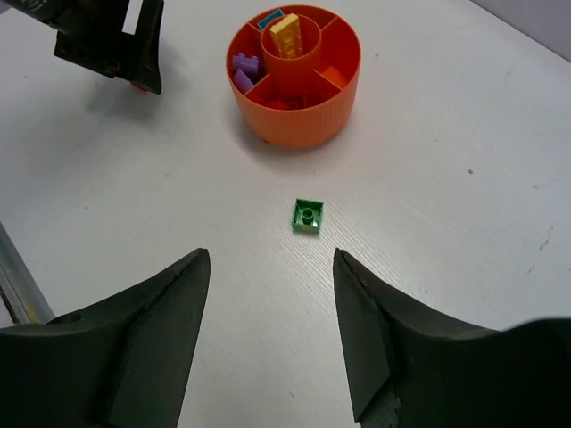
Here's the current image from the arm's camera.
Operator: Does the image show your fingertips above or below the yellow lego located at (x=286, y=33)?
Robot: below
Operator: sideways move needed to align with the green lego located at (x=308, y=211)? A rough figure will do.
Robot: 31mm right
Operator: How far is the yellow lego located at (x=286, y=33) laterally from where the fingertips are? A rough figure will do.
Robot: 5mm right
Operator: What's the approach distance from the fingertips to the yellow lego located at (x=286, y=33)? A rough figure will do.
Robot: roughly 304mm
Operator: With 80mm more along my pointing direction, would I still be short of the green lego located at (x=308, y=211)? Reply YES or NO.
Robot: YES
